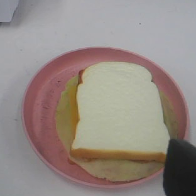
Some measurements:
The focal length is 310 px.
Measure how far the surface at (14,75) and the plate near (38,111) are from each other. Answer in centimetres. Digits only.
8.1

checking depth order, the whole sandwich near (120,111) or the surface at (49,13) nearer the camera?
whole sandwich near (120,111)

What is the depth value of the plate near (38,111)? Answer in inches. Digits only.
16.3

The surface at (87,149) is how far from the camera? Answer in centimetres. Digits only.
34.1

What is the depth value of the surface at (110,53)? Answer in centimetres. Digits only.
46.3

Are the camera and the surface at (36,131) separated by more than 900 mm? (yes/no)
No

